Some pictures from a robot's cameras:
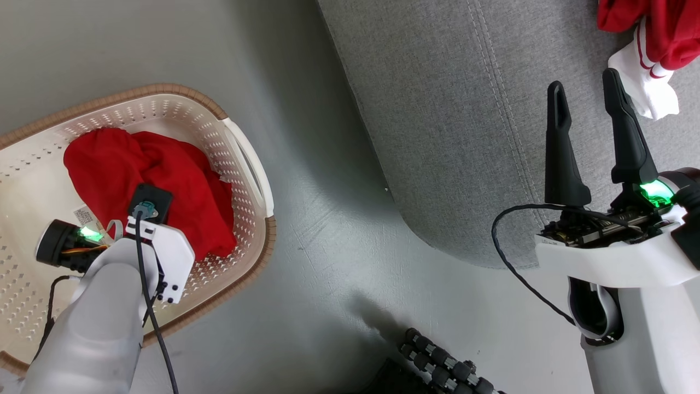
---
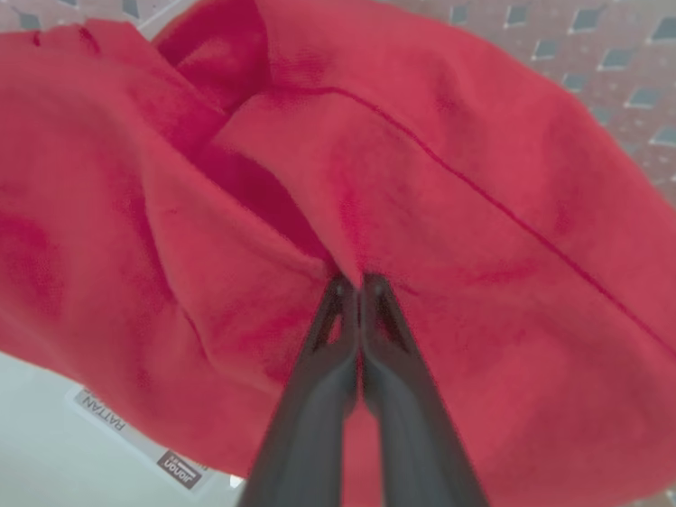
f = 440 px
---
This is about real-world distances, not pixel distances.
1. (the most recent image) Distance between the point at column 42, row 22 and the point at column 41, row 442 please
16.9 centimeters
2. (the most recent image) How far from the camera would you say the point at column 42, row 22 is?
15.1 centimeters
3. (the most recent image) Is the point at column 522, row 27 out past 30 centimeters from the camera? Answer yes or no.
no
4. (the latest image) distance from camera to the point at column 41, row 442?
19.5 centimeters
